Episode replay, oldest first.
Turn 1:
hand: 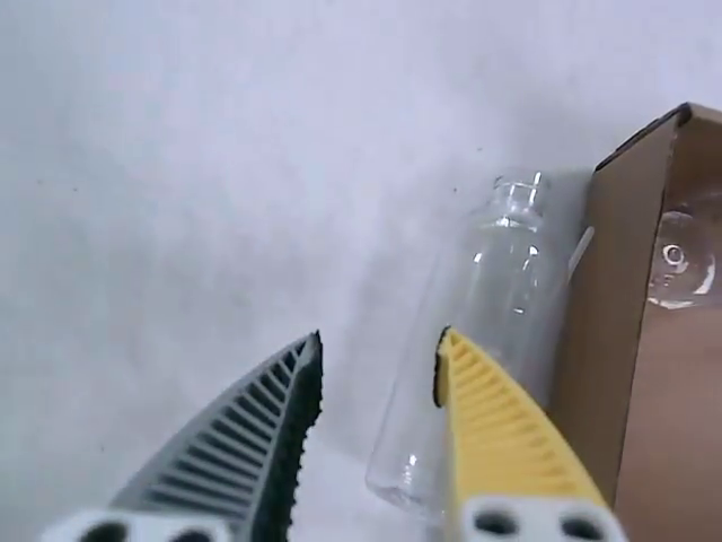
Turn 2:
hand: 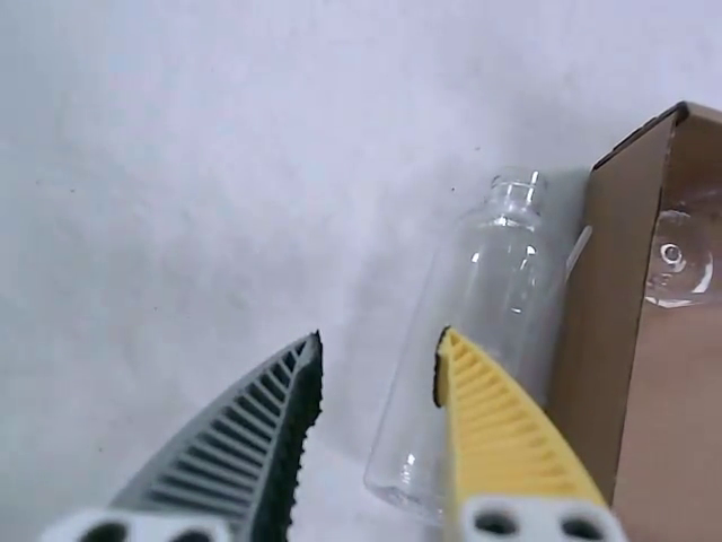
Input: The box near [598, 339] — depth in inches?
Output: 5.9 in
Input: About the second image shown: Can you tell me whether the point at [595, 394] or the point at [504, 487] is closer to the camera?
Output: the point at [504, 487]
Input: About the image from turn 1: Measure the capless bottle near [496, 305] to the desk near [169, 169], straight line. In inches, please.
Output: 4.9 in
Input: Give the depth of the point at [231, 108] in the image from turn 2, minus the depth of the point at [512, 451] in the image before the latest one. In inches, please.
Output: 3.8 in
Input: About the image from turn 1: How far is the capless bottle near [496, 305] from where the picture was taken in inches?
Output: 7.1 in
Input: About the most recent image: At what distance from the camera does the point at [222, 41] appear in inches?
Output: 7.6 in
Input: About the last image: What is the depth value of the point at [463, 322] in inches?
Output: 7.0 in
